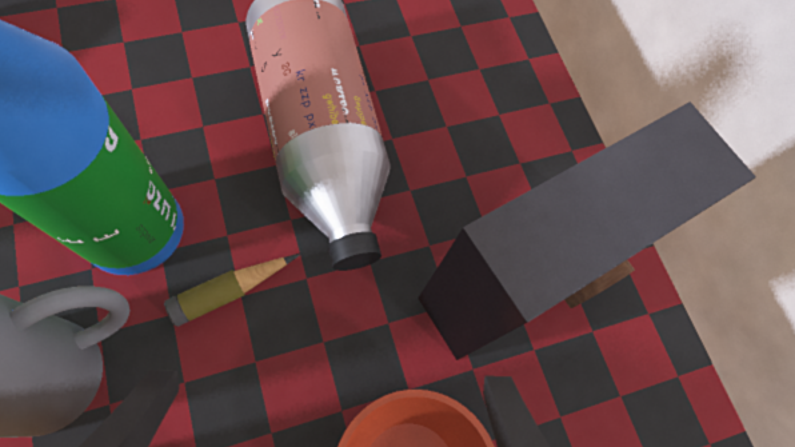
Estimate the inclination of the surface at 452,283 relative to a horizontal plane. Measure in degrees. approx. 90°
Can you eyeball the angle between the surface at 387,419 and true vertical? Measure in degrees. approx. 31°
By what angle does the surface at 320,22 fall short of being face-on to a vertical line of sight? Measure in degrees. approx. 19°
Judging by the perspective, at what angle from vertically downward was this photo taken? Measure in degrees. approx. 23°
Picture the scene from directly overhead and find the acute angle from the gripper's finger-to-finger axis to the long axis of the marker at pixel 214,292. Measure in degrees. approx. 29°
